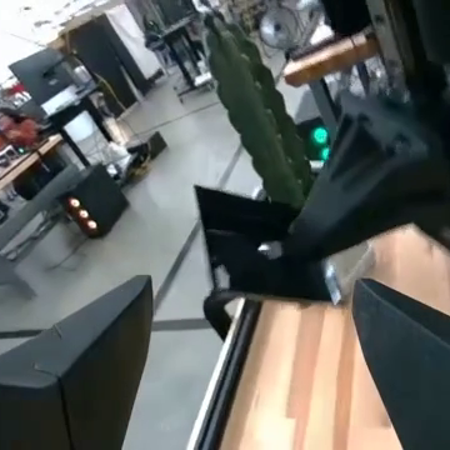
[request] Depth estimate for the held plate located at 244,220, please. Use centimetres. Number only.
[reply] 18.2
